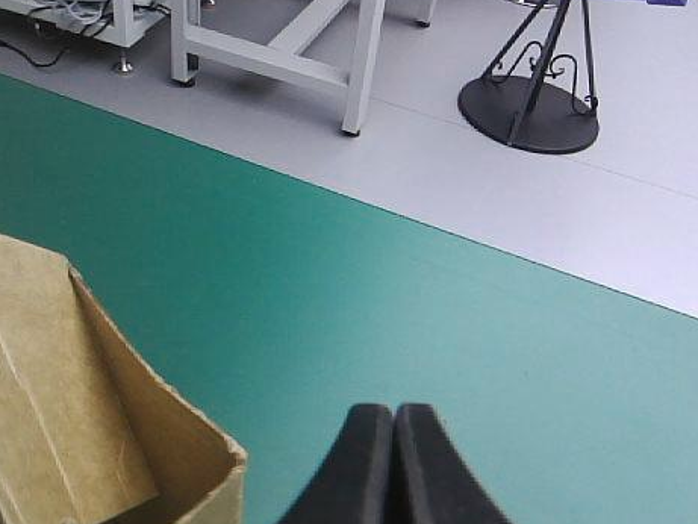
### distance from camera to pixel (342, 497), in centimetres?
Roughly 8.9 cm.

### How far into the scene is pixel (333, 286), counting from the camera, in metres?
Roughly 0.626 m.

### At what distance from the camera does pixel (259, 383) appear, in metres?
Roughly 0.539 m.

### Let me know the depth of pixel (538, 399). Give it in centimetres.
Roughly 56.3 cm.

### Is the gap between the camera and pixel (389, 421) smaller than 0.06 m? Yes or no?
No.

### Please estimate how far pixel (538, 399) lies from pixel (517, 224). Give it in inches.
Roughly 49.2 in.

